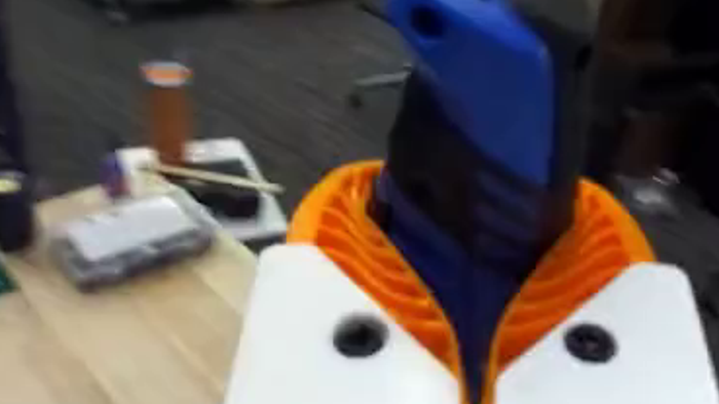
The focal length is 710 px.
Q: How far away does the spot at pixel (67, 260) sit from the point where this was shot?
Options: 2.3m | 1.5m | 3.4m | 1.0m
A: 1.0m
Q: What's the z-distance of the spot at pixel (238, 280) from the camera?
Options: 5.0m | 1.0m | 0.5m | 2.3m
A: 1.0m
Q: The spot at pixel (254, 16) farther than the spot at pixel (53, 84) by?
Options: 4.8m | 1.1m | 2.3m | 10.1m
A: 1.1m
